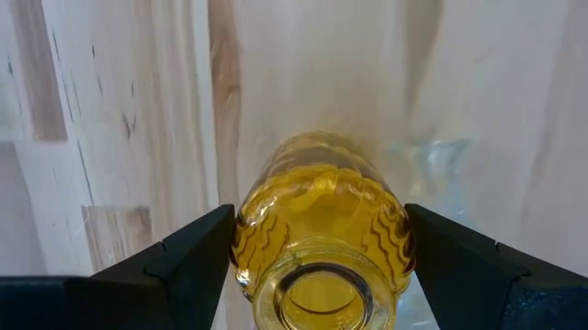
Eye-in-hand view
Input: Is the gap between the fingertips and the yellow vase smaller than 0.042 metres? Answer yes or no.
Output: Yes.
